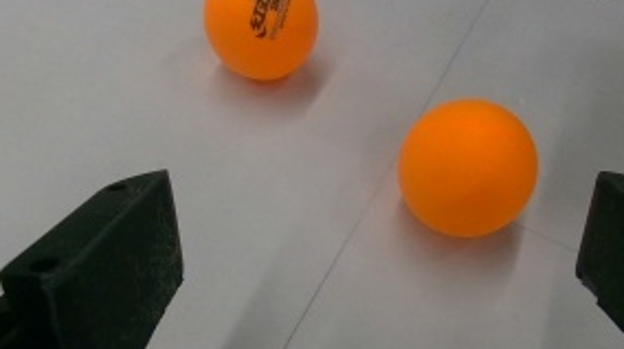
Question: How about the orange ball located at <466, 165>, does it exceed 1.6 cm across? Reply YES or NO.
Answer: YES

